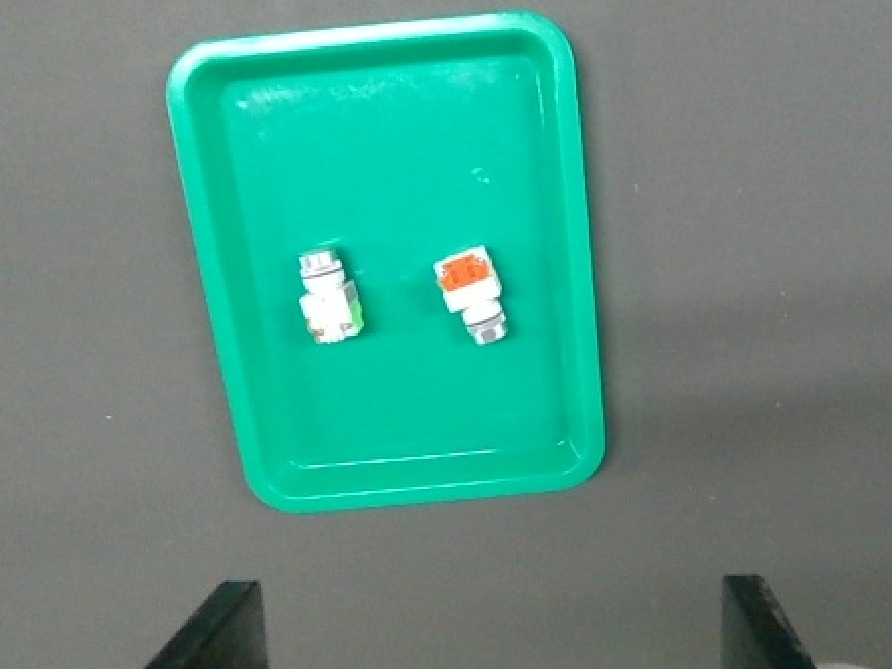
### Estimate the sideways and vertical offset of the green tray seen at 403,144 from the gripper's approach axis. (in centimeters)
9 centimeters to the left, then 16 centimeters up

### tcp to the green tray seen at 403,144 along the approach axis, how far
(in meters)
0.39 meters

